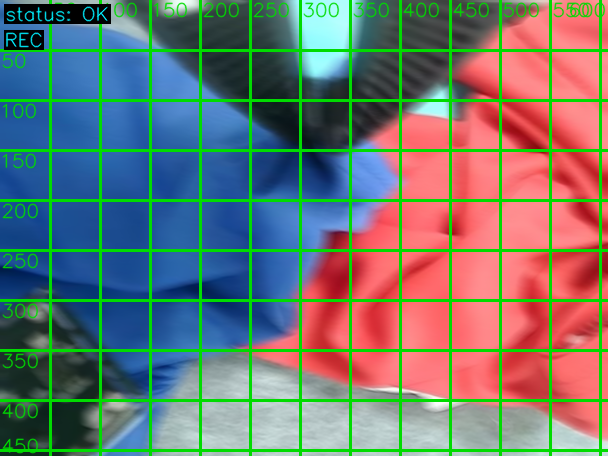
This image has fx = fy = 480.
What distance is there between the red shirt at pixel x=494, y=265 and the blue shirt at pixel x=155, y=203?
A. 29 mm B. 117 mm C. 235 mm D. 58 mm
B.
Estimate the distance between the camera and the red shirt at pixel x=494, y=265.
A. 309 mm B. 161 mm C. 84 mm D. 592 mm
B.
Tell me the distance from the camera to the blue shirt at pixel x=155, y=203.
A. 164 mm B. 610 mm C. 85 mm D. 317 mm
A.
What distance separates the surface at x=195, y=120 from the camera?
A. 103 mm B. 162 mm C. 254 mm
B.
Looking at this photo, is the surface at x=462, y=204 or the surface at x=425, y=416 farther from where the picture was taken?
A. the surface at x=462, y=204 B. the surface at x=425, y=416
B.
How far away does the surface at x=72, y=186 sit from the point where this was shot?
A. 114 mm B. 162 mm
B.
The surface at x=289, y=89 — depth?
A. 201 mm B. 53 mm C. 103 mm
C.
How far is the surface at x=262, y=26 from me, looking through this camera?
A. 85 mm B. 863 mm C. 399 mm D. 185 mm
A.
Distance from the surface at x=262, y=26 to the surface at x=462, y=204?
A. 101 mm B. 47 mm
A.
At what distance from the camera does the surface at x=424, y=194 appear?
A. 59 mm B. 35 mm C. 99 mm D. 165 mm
D.
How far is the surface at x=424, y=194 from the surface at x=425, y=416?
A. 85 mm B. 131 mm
B.
